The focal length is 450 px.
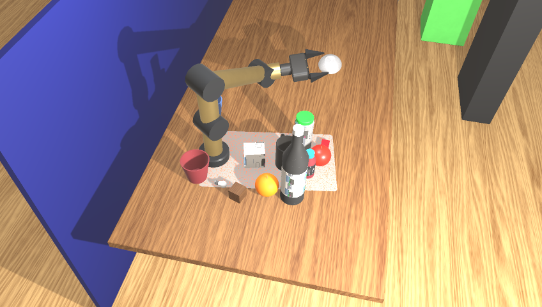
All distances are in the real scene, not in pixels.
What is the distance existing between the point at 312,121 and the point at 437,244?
98.6 centimetres

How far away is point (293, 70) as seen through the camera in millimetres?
1636

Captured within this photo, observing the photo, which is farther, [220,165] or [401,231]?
[401,231]

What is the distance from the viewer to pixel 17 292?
182.6 cm

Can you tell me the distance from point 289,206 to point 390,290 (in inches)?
30.18

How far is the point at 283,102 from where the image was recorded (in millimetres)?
1706

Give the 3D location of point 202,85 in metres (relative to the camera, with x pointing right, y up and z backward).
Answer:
(-0.186, 0.186, -1.225)

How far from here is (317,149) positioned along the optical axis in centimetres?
145.8

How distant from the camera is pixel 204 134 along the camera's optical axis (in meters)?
1.405

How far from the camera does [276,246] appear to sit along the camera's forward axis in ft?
4.246

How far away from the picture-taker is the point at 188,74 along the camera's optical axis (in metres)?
1.256

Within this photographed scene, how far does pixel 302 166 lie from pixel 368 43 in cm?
95.0

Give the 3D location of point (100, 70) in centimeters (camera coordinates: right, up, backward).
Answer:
(-53.4, 26.2, -140.6)

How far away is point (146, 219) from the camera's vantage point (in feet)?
4.416

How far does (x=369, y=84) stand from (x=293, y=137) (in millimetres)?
705

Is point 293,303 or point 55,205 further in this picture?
point 293,303

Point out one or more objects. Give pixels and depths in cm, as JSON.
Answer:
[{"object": "bottle", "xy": [294, 169], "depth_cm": 125.9}, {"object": "box", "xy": [254, 155], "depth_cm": 143.8}, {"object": "bowl", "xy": [330, 64], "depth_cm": 164.3}, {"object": "cup", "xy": [195, 163], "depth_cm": 145.9}]

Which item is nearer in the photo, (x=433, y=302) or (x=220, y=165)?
(x=220, y=165)
